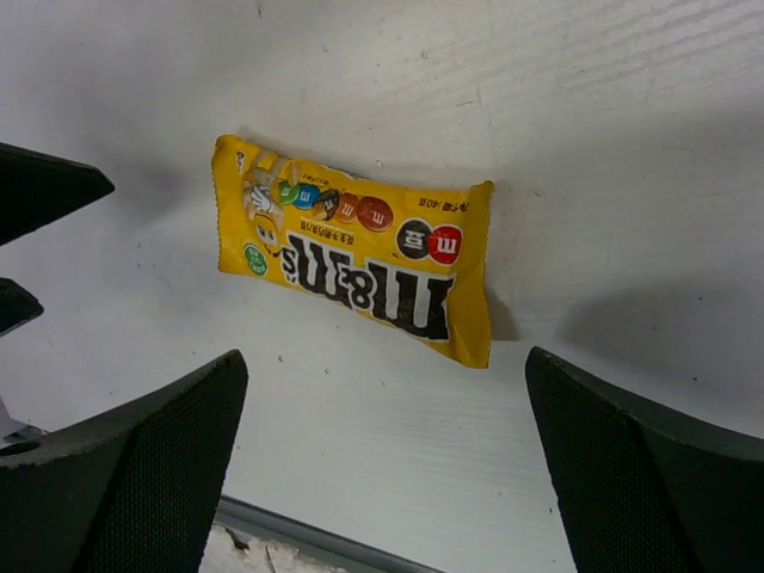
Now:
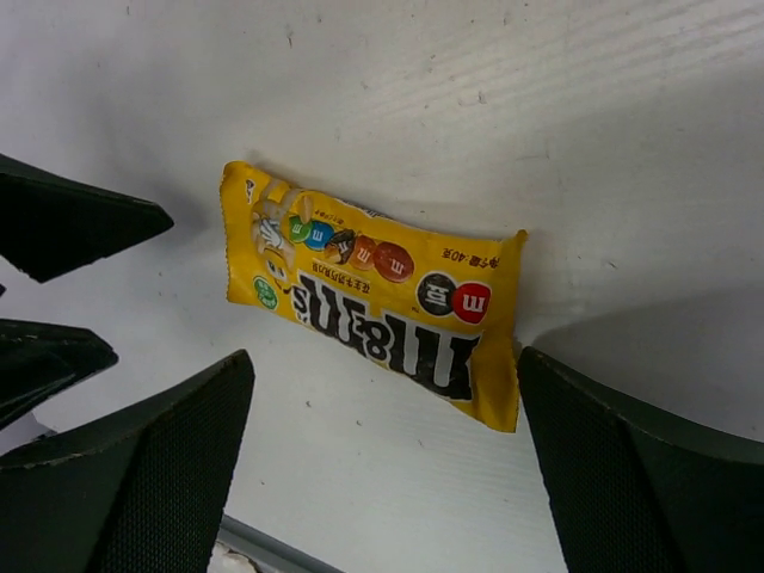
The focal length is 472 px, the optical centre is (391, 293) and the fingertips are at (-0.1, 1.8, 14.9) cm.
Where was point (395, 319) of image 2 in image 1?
[377, 266]
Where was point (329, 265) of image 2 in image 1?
[316, 222]
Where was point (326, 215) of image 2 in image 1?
[313, 178]
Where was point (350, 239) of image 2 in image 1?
[335, 197]
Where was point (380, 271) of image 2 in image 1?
[363, 223]
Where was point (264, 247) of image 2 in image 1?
[254, 213]
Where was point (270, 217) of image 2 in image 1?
[260, 184]
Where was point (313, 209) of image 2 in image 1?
[300, 174]
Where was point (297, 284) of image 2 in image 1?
[286, 245]
